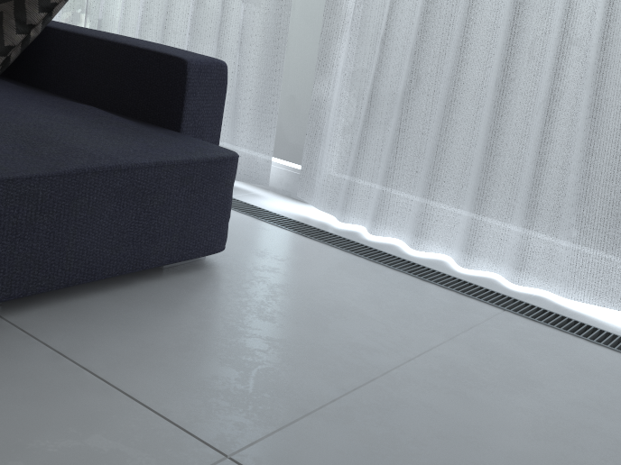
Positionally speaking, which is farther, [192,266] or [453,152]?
[453,152]

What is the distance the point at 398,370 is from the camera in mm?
1648

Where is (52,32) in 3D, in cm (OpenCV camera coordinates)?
(-81, -63, 245)

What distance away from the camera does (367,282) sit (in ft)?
7.01

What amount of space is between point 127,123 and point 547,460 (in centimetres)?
127

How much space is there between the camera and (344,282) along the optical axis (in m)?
2.11

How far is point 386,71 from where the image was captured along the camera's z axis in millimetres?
2448

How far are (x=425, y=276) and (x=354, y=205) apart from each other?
1.41 ft

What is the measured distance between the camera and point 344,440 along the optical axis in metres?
1.36

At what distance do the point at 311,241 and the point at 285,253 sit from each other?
17 centimetres

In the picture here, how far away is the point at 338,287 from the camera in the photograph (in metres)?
2.06

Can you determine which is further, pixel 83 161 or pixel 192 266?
pixel 192 266

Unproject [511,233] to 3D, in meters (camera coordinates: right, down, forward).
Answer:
(0.57, 0.00, 2.30)

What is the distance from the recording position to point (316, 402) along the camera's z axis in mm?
1470

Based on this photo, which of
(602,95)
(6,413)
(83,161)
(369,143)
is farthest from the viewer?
(369,143)

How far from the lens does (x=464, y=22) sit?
2250 millimetres

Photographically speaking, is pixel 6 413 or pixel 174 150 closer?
pixel 6 413

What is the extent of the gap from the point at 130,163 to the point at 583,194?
118cm

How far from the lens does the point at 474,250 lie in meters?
2.33

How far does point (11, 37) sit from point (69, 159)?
920 millimetres

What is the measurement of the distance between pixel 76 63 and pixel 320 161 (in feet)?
2.76

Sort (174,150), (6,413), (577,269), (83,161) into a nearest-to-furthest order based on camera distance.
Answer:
1. (6,413)
2. (83,161)
3. (174,150)
4. (577,269)

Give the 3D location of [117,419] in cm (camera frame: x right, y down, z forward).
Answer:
(-31, 29, 131)
